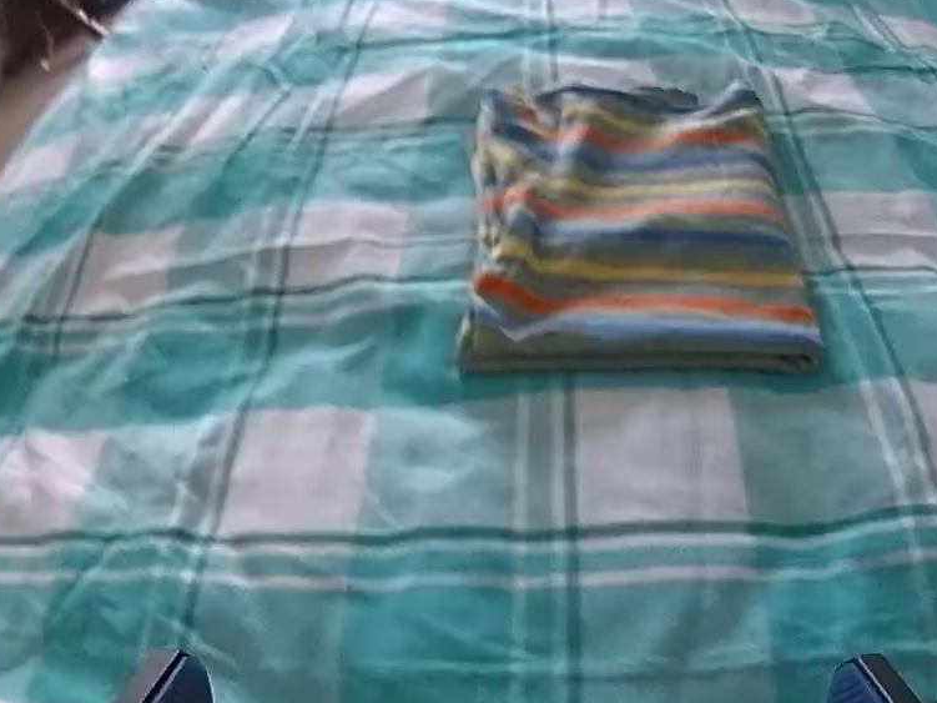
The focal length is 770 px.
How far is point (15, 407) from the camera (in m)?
0.410
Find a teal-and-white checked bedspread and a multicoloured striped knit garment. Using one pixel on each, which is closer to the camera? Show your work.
Teal-and-white checked bedspread: pixel (525, 589), depth ≈ 30.4 cm
Multicoloured striped knit garment: pixel (638, 240), depth ≈ 41.7 cm
Compare the depths: 30.4 < 41.7
Closer to the camera: teal-and-white checked bedspread
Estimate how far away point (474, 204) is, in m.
0.458
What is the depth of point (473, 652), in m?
0.291
